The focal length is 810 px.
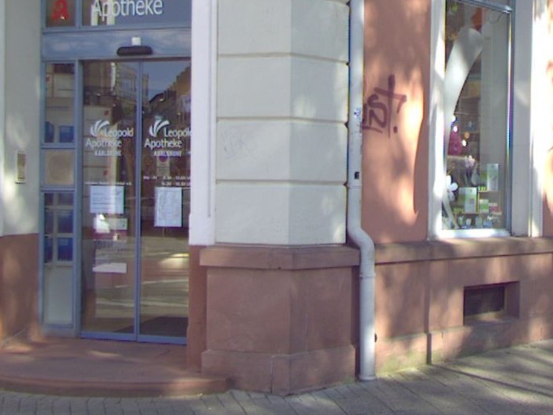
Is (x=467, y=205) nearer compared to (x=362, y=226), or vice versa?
(x=362, y=226)

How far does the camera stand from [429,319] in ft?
20.0

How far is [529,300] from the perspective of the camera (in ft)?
22.7

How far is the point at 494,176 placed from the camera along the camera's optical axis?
23.7 ft

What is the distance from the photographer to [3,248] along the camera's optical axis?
6.16 metres

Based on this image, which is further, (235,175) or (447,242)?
(447,242)

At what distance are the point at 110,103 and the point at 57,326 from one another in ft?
11.9

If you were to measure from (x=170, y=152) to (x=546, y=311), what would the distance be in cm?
356

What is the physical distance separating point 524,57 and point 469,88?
0.89m

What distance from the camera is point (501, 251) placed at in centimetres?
661

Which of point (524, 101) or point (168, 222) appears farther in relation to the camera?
point (524, 101)

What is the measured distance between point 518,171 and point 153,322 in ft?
11.7

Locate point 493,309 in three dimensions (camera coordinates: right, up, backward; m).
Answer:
(1.87, -0.85, -6.83)

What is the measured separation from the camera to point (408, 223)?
19.8 ft

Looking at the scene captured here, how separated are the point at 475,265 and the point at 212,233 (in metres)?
2.26

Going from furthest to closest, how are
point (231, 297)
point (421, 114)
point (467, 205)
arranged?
point (467, 205)
point (421, 114)
point (231, 297)

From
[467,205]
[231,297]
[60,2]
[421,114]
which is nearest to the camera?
[231,297]

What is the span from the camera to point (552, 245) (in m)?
7.05

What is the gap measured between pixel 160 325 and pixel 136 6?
264 cm

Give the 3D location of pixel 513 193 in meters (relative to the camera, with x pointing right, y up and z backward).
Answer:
(2.15, 0.12, -7.17)

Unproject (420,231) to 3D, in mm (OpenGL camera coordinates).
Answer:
(1110, -175, -6117)

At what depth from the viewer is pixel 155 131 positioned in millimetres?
6333

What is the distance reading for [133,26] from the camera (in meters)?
6.41
